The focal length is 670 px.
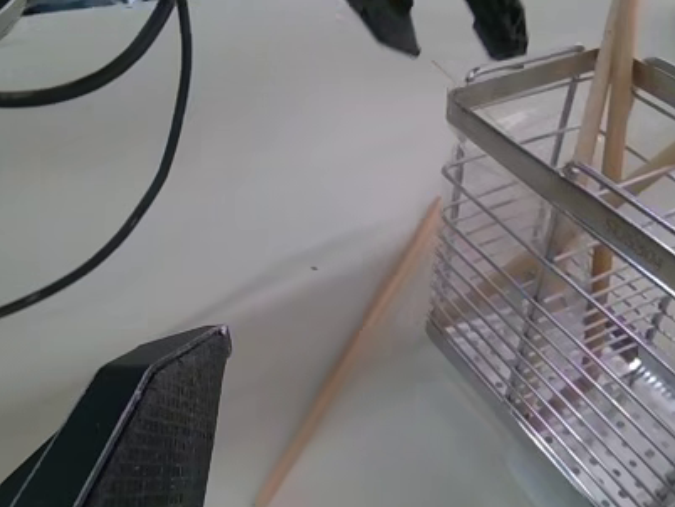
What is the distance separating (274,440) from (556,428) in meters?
0.13

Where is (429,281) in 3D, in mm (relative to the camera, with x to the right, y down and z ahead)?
(52, 16, 377)

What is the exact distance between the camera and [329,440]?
0.30 m

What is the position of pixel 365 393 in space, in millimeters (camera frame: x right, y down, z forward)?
(13, 68, 316)

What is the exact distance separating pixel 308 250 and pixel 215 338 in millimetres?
299

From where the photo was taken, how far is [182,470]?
7.9 centimetres

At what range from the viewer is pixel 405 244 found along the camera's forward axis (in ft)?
1.32

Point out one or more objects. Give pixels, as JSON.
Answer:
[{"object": "basket", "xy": [632, 286]}]

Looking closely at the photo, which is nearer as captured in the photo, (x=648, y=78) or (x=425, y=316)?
(x=648, y=78)

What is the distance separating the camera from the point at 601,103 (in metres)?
0.27

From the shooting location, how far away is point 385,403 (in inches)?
12.27

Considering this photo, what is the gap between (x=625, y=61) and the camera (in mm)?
261

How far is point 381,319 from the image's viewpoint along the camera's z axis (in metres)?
0.35

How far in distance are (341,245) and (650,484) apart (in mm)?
210

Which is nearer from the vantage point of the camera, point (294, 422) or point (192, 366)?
point (192, 366)

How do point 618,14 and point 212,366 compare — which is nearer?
point 212,366

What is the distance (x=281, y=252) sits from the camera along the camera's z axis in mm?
395

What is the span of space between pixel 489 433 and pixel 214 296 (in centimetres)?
16.5
